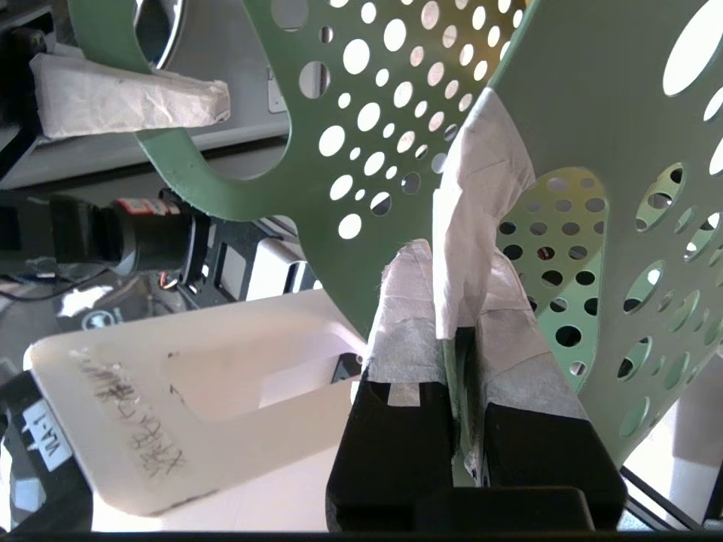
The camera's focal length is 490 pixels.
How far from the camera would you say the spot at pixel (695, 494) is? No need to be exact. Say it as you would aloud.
four hundred sixty-seven millimetres

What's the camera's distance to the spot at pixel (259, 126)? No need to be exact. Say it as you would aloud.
one thousand sixty-eight millimetres

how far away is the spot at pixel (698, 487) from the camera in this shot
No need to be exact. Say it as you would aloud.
four hundred sixty-three millimetres

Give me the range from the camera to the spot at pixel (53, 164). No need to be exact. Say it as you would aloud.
eight hundred ninety millimetres

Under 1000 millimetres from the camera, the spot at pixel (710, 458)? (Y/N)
Y

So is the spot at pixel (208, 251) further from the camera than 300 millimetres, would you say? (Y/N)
Y

